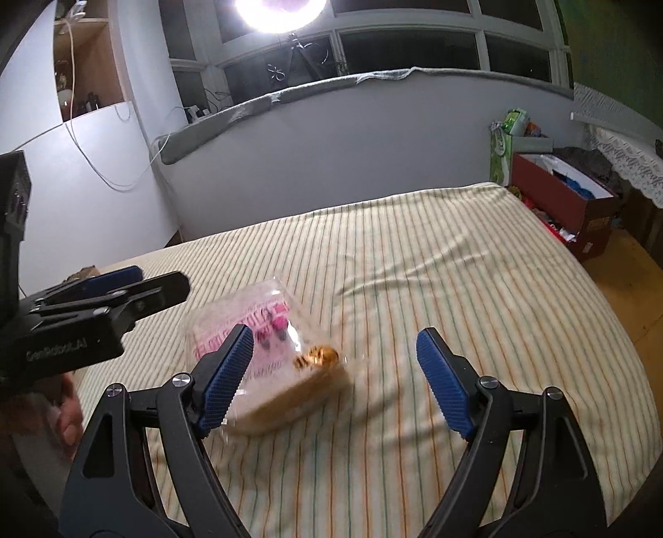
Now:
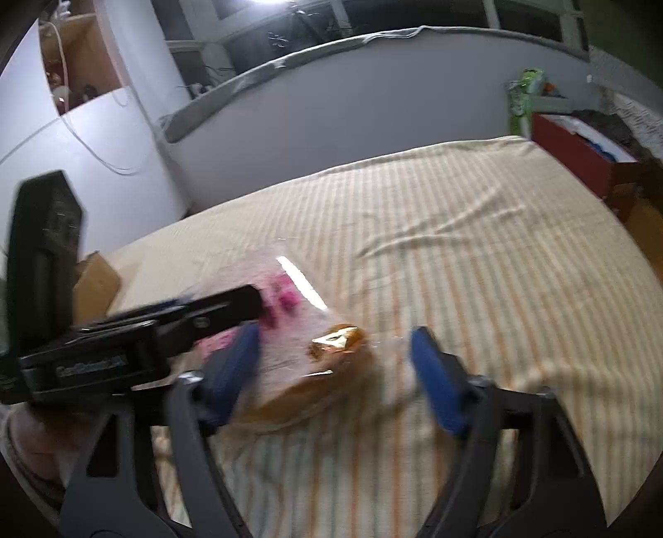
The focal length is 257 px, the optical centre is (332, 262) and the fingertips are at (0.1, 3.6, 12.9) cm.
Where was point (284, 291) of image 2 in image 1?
[273, 318]
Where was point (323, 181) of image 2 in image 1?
[309, 222]
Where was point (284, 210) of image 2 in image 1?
[273, 247]
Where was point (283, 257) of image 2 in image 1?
[274, 292]
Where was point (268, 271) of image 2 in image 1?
[262, 303]
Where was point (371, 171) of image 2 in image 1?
[353, 216]
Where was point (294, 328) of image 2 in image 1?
[282, 348]
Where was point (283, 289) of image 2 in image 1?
[272, 317]
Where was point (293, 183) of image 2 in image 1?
[282, 222]
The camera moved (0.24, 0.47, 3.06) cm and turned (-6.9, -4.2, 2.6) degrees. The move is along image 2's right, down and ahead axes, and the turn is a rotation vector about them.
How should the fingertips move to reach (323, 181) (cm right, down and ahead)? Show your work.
In image 1: (309, 222)
Lens distortion: small
Without the rotation = (309, 222) rotated by (6.9, 4.2, -2.6) degrees = (325, 190)
Shift in y = 190 − 181 = 9 px, too small to triangulate
Estimated depth ≈ 27.0 cm
Right of the camera ≈ -1.0 cm
Down from the camera ≈ -8.8 cm
Offset = (right, down, depth) − fingertips = (-1.0, -8.8, 27.0) − (0.1, 3.6, 12.9) = (-1.1, -12.4, 14.1) cm
Between the fingers? no
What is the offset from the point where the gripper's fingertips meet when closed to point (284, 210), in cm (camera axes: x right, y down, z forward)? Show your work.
In image 1: (273, 247)
Lens distortion: small
Without the rotation = (273, 247) rotated by (6.9, 4.2, -2.6) degrees = (291, 218)
Shift in y = 218 − 210 = 8 px, too small to triangulate
Estimated depth ≈ 25.4 cm
Right of the camera ≈ -4.9 cm
Down from the camera ≈ -5.3 cm
Offset = (right, down, depth) − fingertips = (-4.9, -5.3, 25.4) − (0.1, 3.6, 12.9) = (-5.0, -8.9, 12.5) cm
Between the fingers? no
